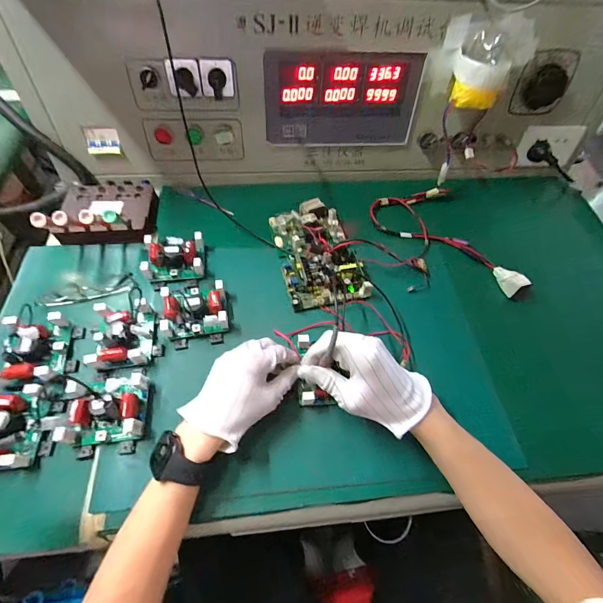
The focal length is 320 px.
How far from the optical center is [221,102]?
52.4cm

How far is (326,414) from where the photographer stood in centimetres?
40.3

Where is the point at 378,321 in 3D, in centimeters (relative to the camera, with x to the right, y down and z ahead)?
(11.4, 2.9, 47.6)

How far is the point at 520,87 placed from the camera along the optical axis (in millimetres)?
588

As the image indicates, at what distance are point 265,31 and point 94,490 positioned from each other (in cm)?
63.5

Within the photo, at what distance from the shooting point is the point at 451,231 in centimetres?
80.9

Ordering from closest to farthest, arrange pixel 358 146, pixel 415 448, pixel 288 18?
pixel 415 448, pixel 288 18, pixel 358 146

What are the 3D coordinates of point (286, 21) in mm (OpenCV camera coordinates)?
(-21, -404, 467)

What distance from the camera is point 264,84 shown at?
0.519 metres

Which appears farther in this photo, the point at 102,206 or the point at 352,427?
the point at 102,206

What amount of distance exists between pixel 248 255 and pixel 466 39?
48.1cm

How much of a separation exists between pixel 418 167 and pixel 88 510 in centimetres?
71.6

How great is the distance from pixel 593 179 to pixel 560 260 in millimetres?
907

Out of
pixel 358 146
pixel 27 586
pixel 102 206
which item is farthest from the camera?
pixel 27 586

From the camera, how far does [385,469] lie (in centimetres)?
37.8

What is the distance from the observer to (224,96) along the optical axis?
517 mm

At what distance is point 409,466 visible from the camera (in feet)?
1.220

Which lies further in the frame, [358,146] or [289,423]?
[358,146]

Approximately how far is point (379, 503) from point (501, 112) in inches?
27.08

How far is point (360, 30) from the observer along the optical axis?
0.486 meters

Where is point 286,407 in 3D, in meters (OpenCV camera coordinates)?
(-0.019, 0.132, 0.405)

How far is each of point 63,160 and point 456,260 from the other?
27.33 inches

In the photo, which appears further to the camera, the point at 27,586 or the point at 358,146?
the point at 27,586
